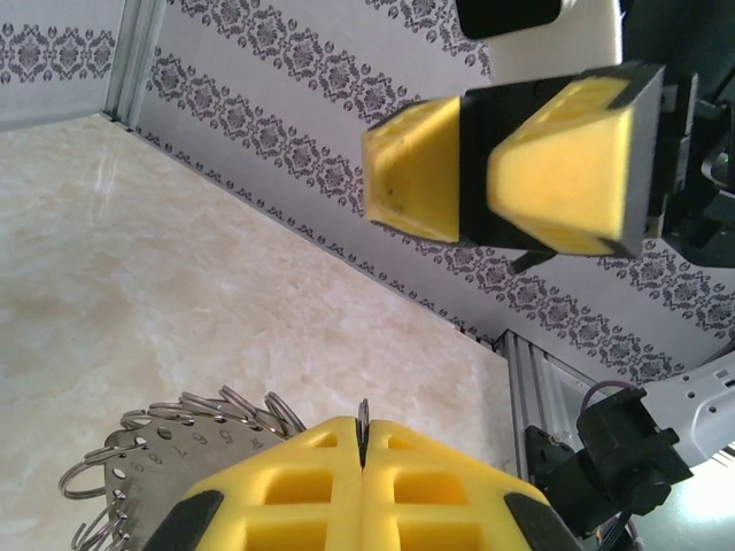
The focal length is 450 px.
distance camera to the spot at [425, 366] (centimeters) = 56
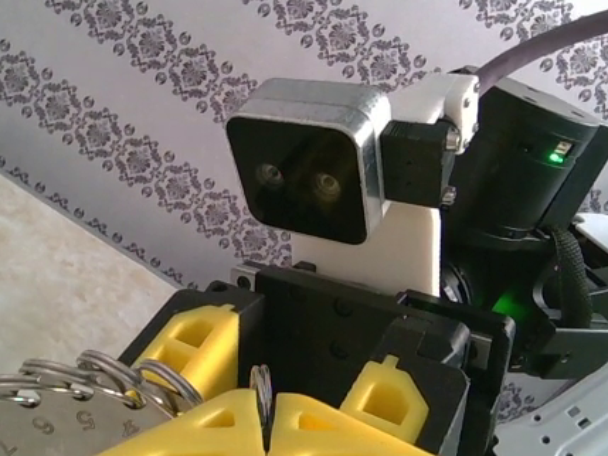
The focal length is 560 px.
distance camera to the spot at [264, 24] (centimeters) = 63
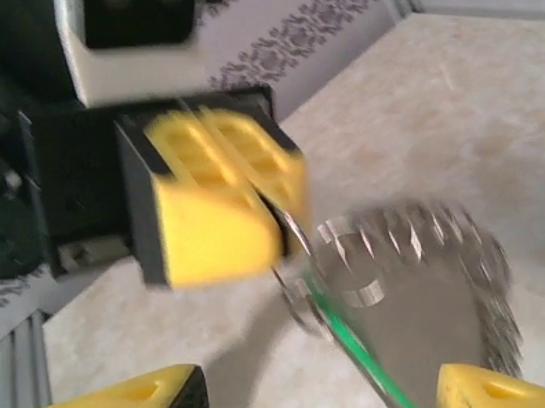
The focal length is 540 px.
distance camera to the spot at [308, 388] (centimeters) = 43
